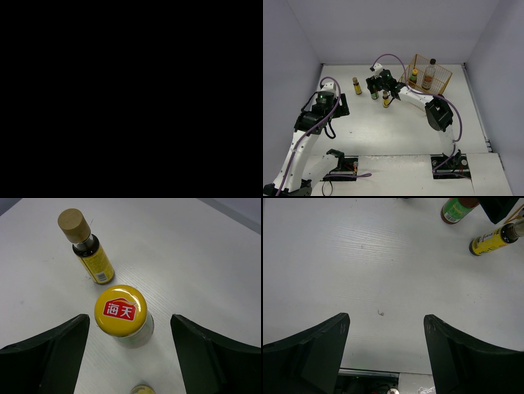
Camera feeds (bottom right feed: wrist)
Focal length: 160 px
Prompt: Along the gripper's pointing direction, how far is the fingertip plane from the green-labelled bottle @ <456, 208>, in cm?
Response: Looks like 25.9 cm.

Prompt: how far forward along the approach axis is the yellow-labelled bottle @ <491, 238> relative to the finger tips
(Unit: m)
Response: 0.210 m.

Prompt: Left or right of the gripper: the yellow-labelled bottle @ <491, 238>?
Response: Right, that's it.

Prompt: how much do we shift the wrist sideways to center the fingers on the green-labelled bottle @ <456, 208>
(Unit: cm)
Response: Should be 13.4 cm to the right.

